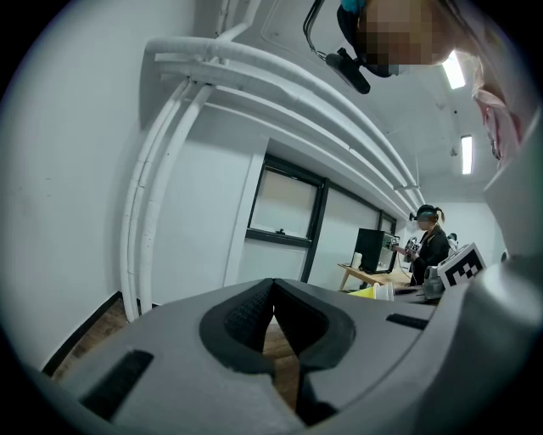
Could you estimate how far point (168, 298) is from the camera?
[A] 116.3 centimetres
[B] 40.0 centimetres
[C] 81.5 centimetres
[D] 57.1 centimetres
C
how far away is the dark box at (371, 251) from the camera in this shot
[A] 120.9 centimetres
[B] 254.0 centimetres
A
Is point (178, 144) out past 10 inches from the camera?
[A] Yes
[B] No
A
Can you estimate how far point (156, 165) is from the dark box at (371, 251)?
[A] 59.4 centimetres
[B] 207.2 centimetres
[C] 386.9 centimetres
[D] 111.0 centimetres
B
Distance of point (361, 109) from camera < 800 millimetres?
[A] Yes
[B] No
B
